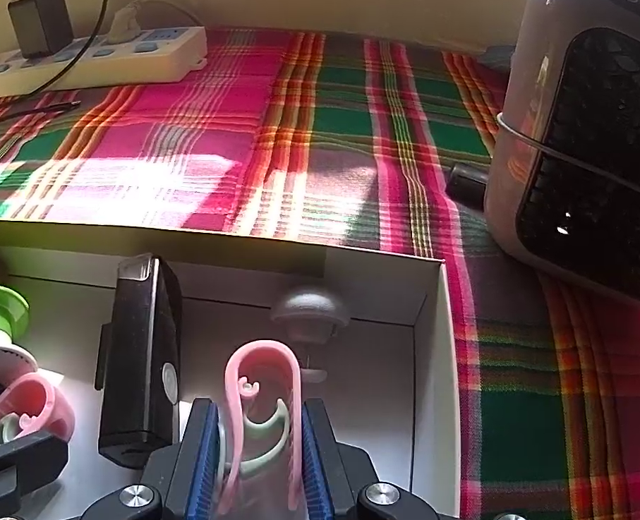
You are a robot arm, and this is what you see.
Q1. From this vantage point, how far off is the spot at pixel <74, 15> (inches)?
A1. roughly 14.7 in

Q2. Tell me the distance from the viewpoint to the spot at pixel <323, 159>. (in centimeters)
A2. roughly 22.8 cm

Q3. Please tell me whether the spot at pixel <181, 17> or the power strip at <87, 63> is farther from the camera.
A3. the spot at pixel <181, 17>

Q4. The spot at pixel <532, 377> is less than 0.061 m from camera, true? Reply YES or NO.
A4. NO

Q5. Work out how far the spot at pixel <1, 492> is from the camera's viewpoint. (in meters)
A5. roughly 0.076 m

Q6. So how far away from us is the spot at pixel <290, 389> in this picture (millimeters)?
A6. roughly 119 mm

